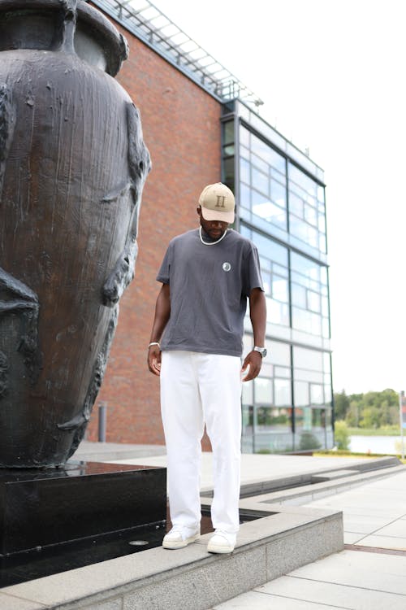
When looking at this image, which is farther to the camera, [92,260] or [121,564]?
[92,260]

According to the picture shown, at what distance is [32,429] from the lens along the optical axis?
335 centimetres

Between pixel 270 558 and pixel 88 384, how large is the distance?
1425mm

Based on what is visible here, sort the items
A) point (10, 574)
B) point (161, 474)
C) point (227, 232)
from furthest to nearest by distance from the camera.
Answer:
point (161, 474) → point (227, 232) → point (10, 574)

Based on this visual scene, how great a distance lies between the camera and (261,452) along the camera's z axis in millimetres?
18641

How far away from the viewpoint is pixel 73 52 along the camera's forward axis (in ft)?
12.1

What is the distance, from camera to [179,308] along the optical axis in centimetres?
288

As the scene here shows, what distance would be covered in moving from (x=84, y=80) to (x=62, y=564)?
2601 mm

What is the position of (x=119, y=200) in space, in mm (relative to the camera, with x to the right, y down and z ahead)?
(-495, -620, 3611)

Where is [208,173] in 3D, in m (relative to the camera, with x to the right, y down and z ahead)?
(0.16, -4.07, 18.84)

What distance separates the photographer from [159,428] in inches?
608

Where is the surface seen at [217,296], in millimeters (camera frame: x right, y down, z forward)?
(67, -40, 2865)

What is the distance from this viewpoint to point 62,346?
3.40 metres

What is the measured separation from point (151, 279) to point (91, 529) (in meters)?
12.9

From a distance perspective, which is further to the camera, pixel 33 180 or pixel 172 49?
pixel 172 49

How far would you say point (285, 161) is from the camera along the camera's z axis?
22.3 m

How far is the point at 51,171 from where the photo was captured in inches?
131

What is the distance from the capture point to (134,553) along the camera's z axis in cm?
280

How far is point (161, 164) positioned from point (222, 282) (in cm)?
1460

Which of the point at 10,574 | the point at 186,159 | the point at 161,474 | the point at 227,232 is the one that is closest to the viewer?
the point at 10,574

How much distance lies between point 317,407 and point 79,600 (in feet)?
68.0

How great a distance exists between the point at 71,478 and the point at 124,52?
2.83m
